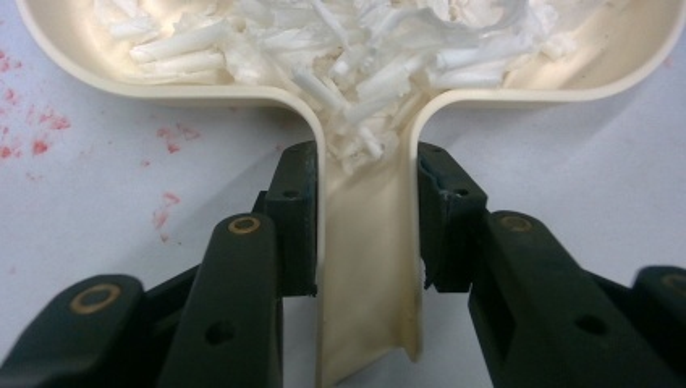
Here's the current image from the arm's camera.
Q1. Does the paper scraps at (356, 49) sit beyond the 15 cm mark from the camera? (yes/no)
A1. No.

Q2. Camera distance of the spot at pixel (0, 109)? Tell me briefly.
A2. Along the camera's viewing axis, the spot at pixel (0, 109) is 10.7 cm out.

Q3. What distance is the spot at pixel (327, 146) from the camera at? Tell me briefly.
A3. In camera coordinates, the spot at pixel (327, 146) has a depth of 9.7 cm.

Q4. please estimate depth for the spot at pixel (429, 191)
Tell me briefly.
A4. The spot at pixel (429, 191) has a depth from the camera of 8.2 cm.

